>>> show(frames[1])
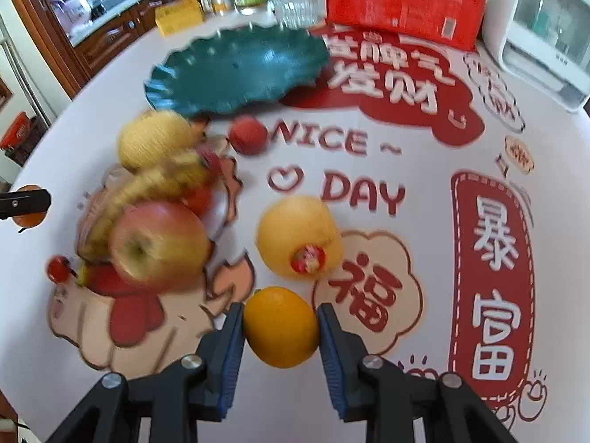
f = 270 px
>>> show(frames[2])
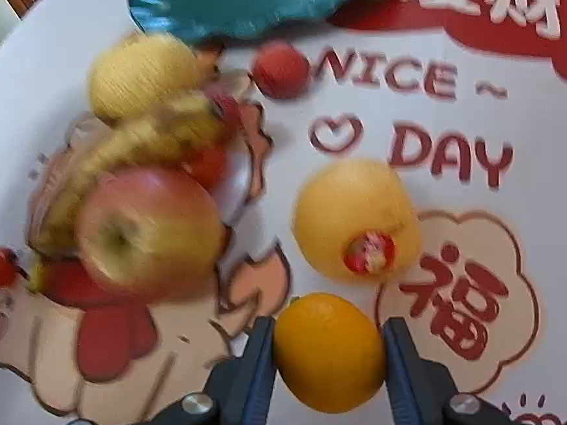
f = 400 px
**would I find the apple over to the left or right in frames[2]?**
left

